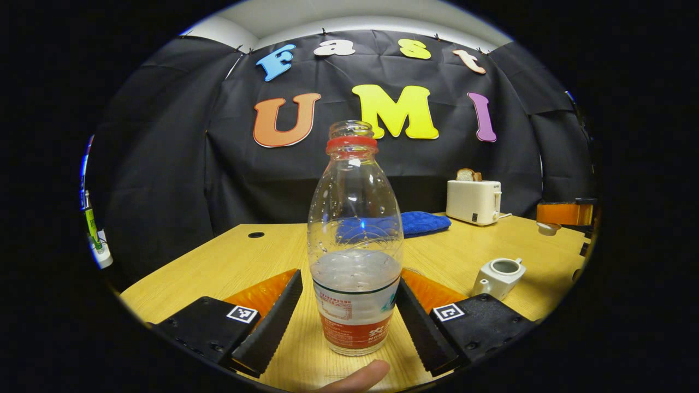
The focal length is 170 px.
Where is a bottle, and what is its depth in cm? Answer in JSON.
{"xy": [355, 225], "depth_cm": 9.7}
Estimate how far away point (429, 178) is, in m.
0.604
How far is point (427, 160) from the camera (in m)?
0.597
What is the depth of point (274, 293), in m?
0.097
